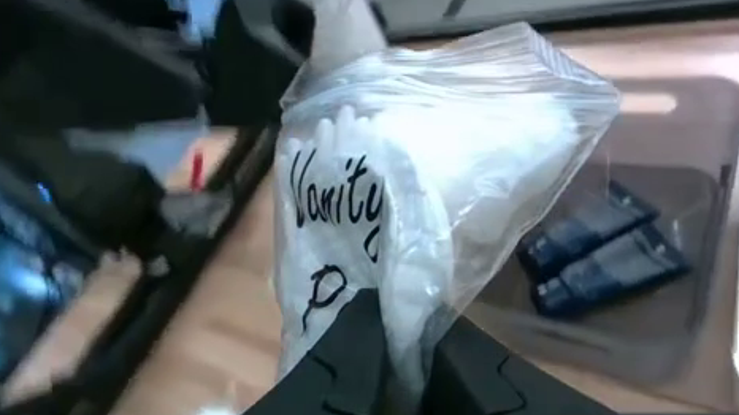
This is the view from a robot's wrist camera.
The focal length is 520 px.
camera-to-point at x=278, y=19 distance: 21.0 centimeters
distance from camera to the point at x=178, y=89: 12.7 centimeters
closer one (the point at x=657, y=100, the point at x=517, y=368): the point at x=517, y=368
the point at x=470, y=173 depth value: 10.7 centimeters
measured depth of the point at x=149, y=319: 52.0 centimeters
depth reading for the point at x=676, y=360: 32.2 centimeters
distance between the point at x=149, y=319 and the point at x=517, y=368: 52.1 centimeters
